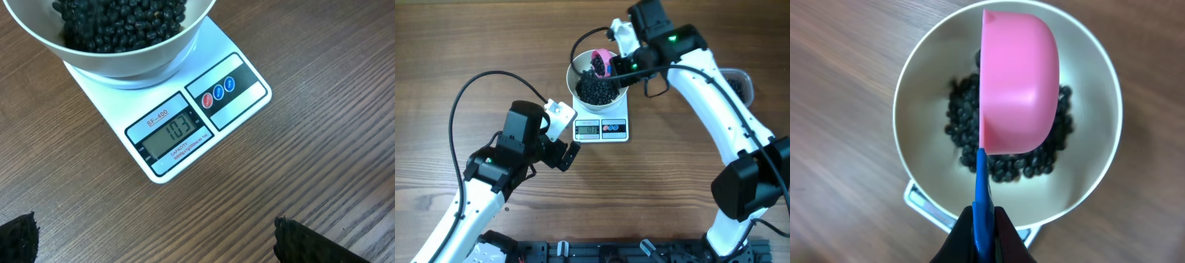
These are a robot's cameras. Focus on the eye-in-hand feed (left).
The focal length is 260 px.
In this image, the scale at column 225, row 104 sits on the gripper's right.
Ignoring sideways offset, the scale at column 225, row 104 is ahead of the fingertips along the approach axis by 17.0 centimetres.
